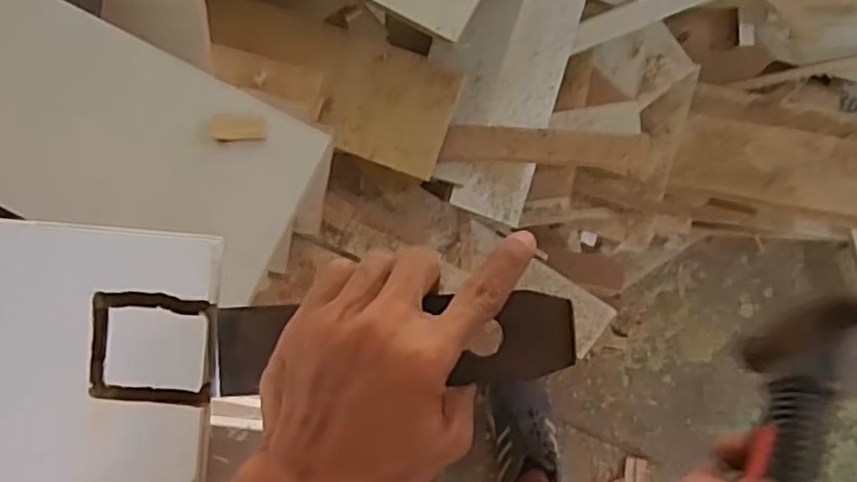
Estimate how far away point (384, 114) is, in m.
0.845
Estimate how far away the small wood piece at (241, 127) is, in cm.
61.6
